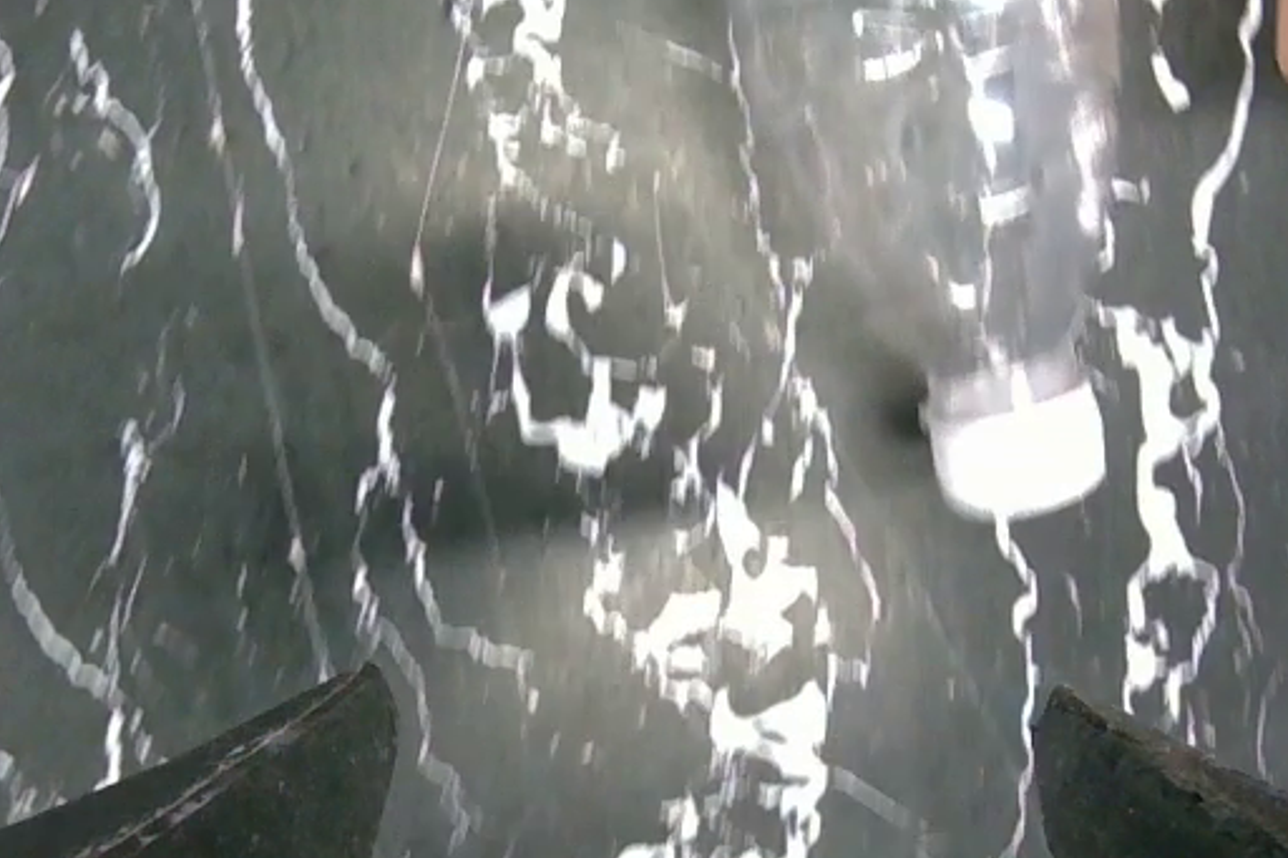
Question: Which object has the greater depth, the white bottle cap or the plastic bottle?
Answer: The white bottle cap

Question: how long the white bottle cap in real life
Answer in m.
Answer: Approx. 0.031 m

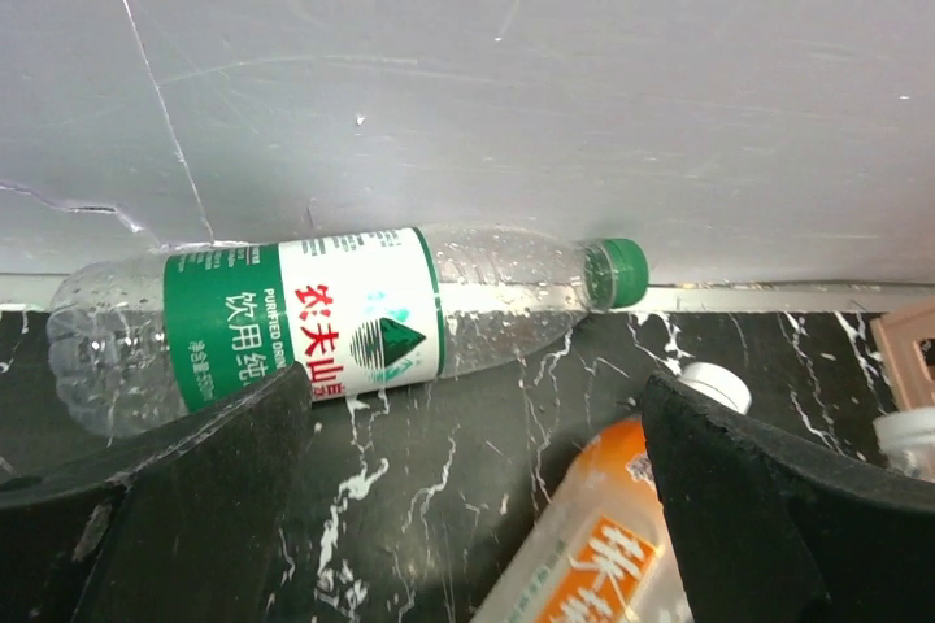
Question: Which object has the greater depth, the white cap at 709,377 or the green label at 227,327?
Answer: The white cap

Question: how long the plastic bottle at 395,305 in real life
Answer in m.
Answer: Approx. 0.222 m

